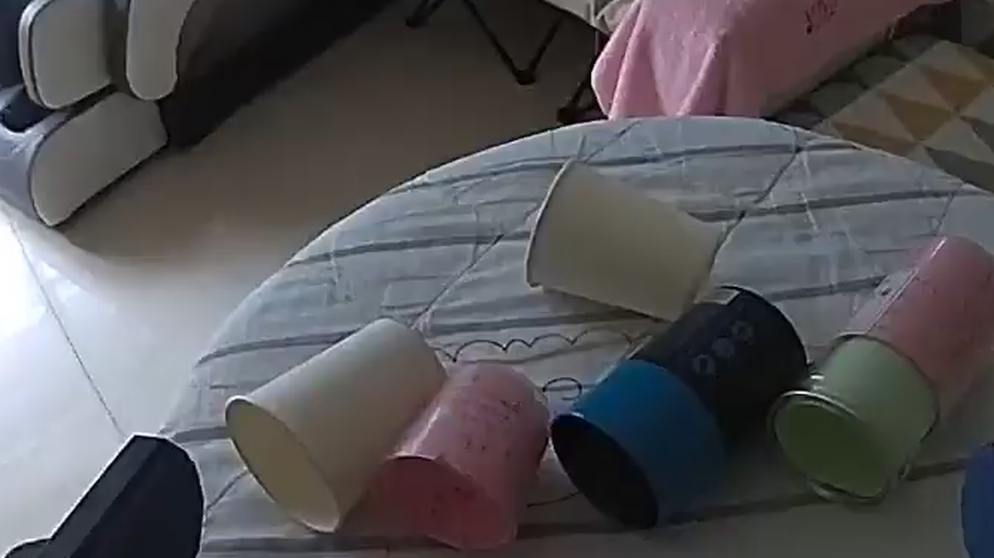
Physically speaking, which is wider, the pink towel seen at x=757, y=20 or the pink cup seen at x=458, y=478?
pink towel
quick one: does the white cup seen at x=317, y=424 move right or left to get to the pink towel seen at x=757, y=20?
right
Tell me whether the white cup seen at x=317, y=424 has to head closer to the camera or farther from the camera to reach the pink towel seen at x=757, y=20.
farther
So to get the pink cup seen at x=458, y=478 to the pink towel seen at x=757, y=20, are we moving it closer to the camera or farther from the camera?
farther
When the pink cup seen at x=458, y=478 is moved to the pink towel seen at x=757, y=20, does it go right or left in the photo?
right
Using the white cup seen at x=317, y=424 as the origin, is the pink towel seen at x=757, y=20 up or down along the image's vertical axis?
up
